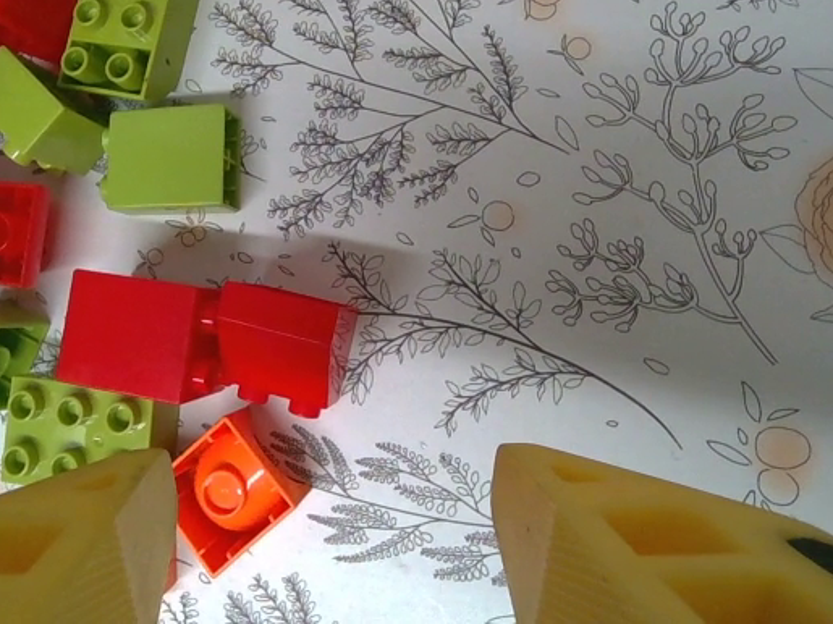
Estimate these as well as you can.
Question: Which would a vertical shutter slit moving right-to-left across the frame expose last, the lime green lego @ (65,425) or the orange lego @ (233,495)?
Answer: the lime green lego

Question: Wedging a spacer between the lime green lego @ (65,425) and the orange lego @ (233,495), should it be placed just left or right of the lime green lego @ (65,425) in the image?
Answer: right

